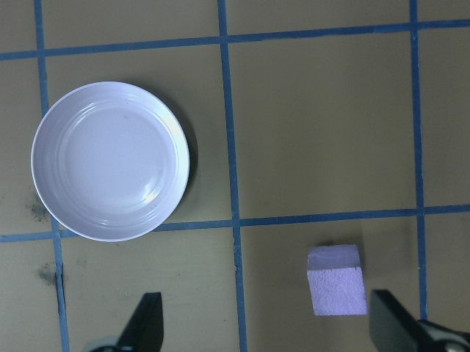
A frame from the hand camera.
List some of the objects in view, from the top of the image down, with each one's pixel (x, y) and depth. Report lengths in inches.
white plate: [109, 160], 17.4 in
purple block: [335, 275], 15.0 in

